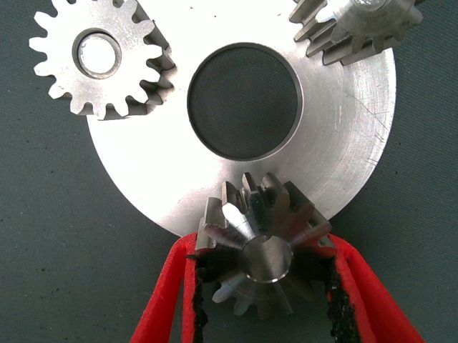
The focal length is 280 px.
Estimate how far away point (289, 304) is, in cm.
8.3
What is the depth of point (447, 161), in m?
0.145
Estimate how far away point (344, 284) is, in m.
0.072
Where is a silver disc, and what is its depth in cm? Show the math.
Pixel: (153, 155)
Edge pixels: (88, 117), (392, 117)
Size in pixels = 392 - 88 = 304 px
Physical size ≈ 13.9 cm
Distance from the camera = focal length × physical size / size in pixels = 280 × 13.9 / 304 = 12.8 cm
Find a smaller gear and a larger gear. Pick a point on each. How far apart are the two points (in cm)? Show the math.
Smaller gear: pixel (265, 244), depth ≈ 8.2 cm
Larger gear: pixel (104, 48), depth ≈ 9.3 cm
Gap in the image plane ≈ 8.2 cm
Depth gap = 9.3 - 8.2 = 1.1 cm
Distance = √(gap in the image plane² + depth gap²) = √(8.2² + 1.1²) = 8.3 cm
